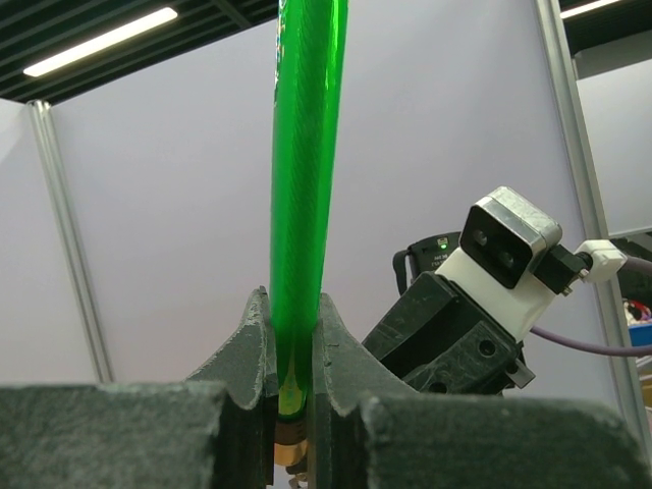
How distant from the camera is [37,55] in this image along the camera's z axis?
2.880 meters

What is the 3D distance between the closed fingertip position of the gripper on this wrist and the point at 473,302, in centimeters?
13.5

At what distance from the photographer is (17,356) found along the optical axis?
31.07 inches

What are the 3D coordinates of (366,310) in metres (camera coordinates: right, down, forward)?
(0.075, 0.125, 0.846)

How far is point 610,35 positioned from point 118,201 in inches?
211.25

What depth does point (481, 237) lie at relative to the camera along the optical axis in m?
0.245

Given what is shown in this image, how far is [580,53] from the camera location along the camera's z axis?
482.5 cm

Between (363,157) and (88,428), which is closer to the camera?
(88,428)

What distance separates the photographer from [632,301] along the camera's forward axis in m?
3.612

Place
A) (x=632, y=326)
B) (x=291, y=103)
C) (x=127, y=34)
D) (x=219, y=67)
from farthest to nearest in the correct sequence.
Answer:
(x=632, y=326), (x=127, y=34), (x=219, y=67), (x=291, y=103)

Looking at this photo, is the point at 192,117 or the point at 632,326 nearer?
the point at 192,117

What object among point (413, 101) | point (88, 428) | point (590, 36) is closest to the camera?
point (88, 428)

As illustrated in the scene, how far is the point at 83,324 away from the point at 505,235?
3.233 ft

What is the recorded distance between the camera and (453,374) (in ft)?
0.733

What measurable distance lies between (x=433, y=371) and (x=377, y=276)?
61.0 cm

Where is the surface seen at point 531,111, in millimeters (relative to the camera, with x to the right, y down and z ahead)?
(340, -221, 750)

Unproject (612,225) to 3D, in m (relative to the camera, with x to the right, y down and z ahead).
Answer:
(2.214, -0.146, 3.514)

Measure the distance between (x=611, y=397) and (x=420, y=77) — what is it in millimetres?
642

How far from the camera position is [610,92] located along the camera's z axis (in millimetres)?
3463

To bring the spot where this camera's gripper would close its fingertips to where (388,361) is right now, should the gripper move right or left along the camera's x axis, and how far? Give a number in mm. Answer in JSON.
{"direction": "right", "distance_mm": 43}

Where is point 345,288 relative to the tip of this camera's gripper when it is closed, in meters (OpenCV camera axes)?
(0.046, 0.066, 0.701)

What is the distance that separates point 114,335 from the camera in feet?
3.190

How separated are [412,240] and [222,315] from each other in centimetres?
41.5

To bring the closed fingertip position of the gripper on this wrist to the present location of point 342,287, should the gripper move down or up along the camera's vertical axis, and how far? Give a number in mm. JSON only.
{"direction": "down", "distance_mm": 64}

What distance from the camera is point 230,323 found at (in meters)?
0.909

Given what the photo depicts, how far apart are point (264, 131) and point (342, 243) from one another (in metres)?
0.266

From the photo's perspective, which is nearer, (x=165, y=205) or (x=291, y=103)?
(x=291, y=103)
